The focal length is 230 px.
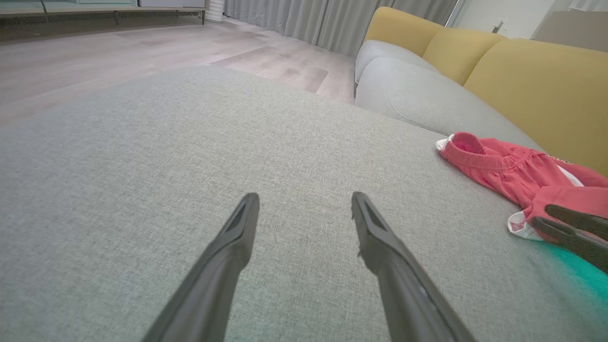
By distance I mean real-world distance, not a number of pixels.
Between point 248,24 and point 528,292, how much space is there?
3884mm

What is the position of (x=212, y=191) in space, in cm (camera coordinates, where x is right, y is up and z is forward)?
(-7.1, -1.6, 18.0)

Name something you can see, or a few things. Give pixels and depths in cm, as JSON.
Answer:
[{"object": "garment", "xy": [518, 171], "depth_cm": 27.2}]

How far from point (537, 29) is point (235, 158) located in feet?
6.906

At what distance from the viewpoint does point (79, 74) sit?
102.2cm

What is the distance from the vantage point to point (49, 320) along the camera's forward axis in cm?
10.5

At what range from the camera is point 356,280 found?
15.3 centimetres

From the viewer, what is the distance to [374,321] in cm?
13.8

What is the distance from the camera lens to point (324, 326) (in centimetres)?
13.1

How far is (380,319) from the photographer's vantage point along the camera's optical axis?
0.139 m

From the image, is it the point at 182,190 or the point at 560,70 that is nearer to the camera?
the point at 182,190

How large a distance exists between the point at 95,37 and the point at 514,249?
2134 mm

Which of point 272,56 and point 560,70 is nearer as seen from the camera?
point 560,70

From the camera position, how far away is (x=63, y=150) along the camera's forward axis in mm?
179

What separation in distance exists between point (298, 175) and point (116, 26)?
7.643ft

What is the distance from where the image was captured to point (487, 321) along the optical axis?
0.485 ft

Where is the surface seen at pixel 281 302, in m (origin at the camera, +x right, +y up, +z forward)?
(-0.013, -0.078, 0.135)

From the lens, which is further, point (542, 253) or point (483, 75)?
point (483, 75)
